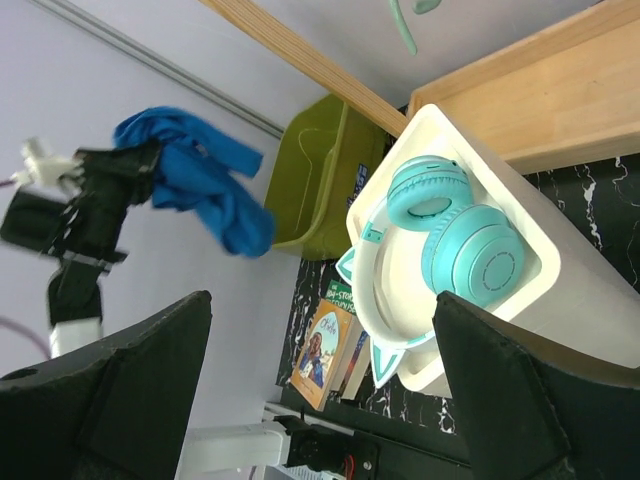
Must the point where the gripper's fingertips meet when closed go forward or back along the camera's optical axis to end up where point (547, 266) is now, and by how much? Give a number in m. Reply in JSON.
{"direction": "forward", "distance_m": 0.136}

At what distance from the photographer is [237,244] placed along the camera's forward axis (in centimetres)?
63.5

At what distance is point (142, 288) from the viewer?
85.8 cm

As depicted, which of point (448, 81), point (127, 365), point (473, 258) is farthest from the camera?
point (448, 81)

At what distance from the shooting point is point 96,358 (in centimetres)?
8.3

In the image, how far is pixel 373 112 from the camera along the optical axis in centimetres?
74.9

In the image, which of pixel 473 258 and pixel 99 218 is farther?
pixel 99 218

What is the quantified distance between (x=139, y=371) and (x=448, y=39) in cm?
84.7

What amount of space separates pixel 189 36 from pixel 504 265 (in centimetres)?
85.3

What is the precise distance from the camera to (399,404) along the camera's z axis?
0.69 m

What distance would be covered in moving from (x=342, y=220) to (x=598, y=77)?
48.7cm

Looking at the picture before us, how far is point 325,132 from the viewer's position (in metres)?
1.06

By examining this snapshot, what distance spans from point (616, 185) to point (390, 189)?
13.84 inches

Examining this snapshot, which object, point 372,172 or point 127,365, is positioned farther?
point 372,172

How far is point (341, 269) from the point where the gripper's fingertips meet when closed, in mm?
340

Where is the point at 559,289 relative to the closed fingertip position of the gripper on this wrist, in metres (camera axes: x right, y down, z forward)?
(0.176, 0.014, 0.138)

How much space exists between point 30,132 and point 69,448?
935mm

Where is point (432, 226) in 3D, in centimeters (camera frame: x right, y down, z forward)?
(11.5, -1.9, 41.5)

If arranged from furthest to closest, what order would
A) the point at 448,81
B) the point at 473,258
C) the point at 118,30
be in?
the point at 118,30 → the point at 448,81 → the point at 473,258

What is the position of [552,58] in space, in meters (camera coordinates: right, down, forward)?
(0.391, -0.318, 0.662)

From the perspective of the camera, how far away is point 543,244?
29.1 centimetres

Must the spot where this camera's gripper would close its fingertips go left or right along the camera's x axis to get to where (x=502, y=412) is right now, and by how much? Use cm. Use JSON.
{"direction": "right", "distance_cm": 4.3}

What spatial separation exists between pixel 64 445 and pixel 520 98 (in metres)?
0.79

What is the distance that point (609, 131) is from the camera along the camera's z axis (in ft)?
1.65

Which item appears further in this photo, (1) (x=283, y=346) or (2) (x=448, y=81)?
(1) (x=283, y=346)

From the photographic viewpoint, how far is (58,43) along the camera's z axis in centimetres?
83.2

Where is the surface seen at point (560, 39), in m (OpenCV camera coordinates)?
(0.388, -0.336, 0.635)
